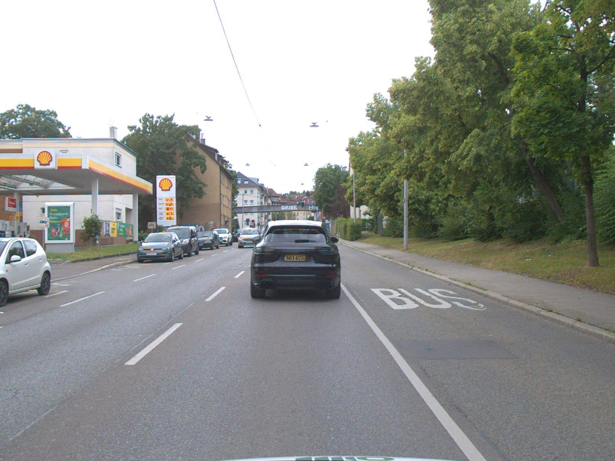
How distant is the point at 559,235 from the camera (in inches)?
897

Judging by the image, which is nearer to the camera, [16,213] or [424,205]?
[424,205]

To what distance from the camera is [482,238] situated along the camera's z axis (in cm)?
3046

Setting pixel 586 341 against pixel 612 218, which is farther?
pixel 612 218

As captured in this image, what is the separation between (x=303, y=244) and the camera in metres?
12.6

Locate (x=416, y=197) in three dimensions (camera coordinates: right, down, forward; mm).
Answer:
(6826, -2004, 38964)

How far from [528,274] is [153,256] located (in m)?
19.6

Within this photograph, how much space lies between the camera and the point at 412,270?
22578 millimetres

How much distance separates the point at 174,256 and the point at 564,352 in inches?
1024

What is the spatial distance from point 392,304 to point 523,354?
5227 mm

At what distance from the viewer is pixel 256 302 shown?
41.9ft

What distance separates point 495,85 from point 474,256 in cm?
649

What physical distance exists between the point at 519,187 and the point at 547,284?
35.5ft

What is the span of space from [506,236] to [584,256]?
853 centimetres

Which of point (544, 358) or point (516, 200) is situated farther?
point (516, 200)

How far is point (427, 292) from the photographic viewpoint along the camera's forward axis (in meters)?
14.9

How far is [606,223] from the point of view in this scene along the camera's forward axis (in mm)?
19146

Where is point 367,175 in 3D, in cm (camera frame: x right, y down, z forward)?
(427, -375, 4410)

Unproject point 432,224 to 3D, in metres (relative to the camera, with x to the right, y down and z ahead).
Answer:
(9.34, -0.41, 46.36)

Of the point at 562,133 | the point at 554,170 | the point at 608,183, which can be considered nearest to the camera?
the point at 562,133

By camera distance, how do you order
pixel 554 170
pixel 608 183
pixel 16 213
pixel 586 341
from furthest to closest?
pixel 16 213 > pixel 554 170 > pixel 608 183 > pixel 586 341

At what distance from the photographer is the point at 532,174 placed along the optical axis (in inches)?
919

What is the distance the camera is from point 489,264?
21.1 meters
